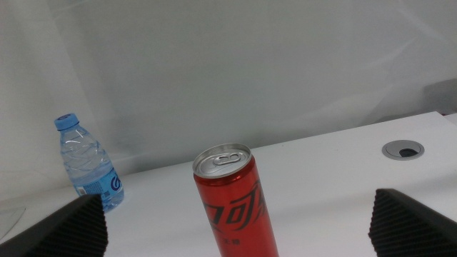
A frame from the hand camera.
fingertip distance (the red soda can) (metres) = 0.144
